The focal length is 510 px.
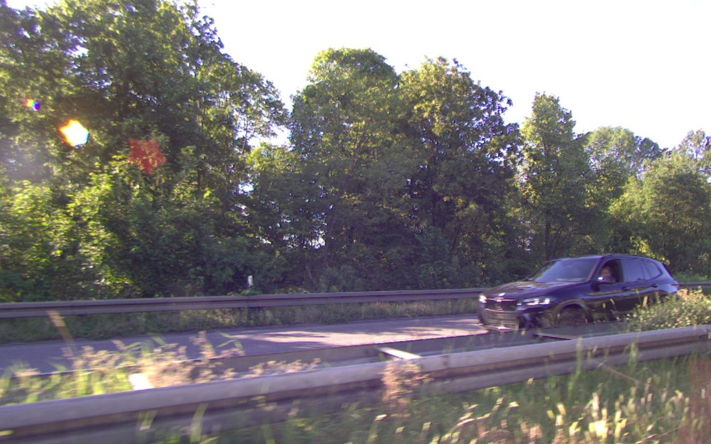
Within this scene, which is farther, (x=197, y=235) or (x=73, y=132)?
(x=73, y=132)

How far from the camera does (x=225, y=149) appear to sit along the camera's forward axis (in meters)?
39.8

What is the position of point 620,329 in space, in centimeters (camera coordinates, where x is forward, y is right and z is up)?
(576, 304, -118)

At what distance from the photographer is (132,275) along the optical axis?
597 inches

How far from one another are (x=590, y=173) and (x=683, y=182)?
36183 millimetres

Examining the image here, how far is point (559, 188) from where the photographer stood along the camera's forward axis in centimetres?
2264

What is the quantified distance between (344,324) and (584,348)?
28.1 feet

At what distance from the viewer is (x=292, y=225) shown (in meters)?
22.4

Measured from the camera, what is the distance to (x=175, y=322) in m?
12.0

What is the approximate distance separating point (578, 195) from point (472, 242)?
501 centimetres

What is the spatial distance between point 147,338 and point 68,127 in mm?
16436

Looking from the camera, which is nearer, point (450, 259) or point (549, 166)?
point (450, 259)

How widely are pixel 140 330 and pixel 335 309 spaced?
5.09 m

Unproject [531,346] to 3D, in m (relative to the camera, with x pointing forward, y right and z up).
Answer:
(4.31, 1.51, -1.03)

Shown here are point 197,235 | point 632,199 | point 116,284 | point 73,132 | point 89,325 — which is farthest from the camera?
point 632,199

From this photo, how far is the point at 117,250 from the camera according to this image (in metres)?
14.9

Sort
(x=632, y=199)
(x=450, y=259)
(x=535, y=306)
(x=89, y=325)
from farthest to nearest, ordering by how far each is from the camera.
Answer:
(x=632, y=199), (x=450, y=259), (x=89, y=325), (x=535, y=306)

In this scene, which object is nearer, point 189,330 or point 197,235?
point 189,330

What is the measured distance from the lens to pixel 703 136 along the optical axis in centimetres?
6139

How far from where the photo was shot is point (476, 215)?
69.5ft

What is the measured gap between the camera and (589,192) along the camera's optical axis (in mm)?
23654

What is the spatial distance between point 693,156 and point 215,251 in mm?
62254

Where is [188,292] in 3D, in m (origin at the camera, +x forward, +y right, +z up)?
(15.52, -5.10, -2.07)
